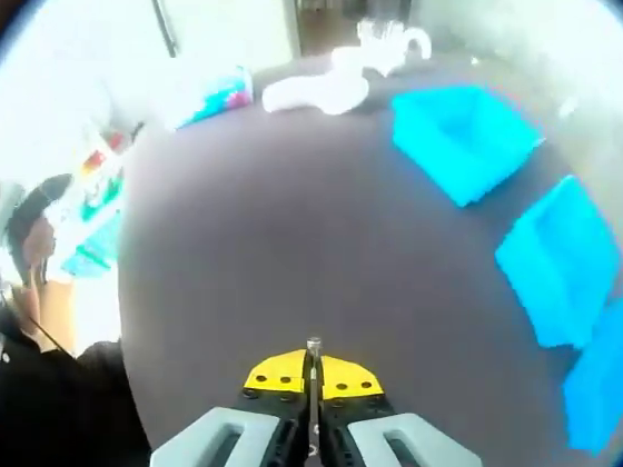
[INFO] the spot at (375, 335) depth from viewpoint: 14.5 cm
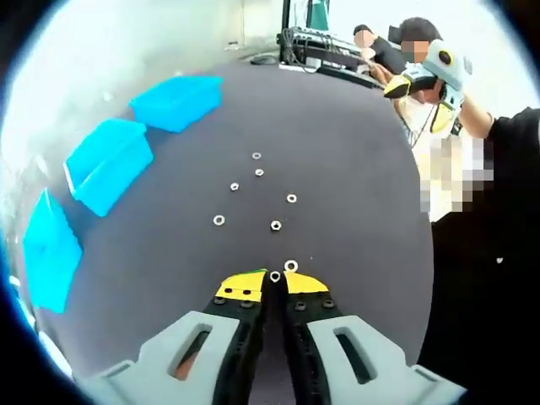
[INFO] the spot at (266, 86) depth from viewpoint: 34.9 cm
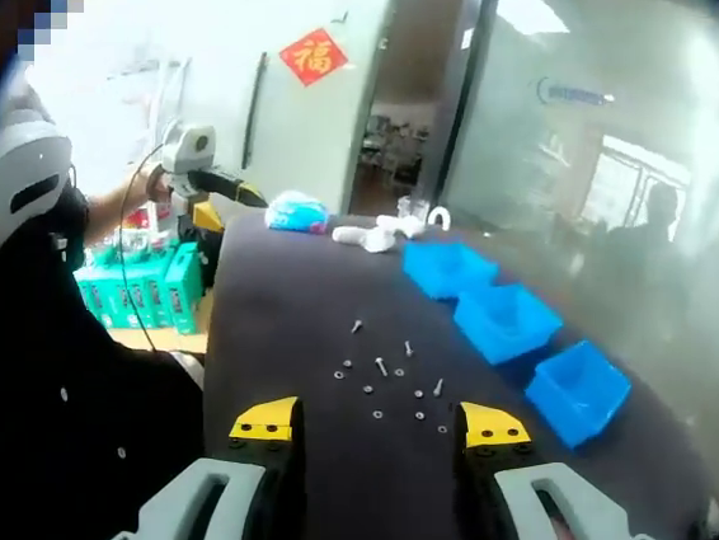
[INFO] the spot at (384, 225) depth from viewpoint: 70.4 cm
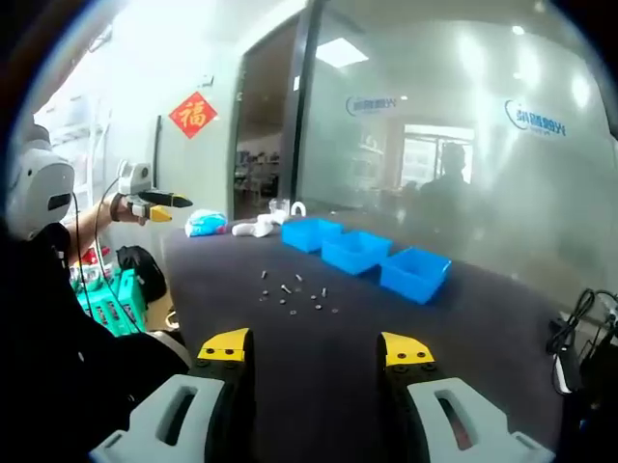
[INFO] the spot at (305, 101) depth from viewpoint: 89.6 cm
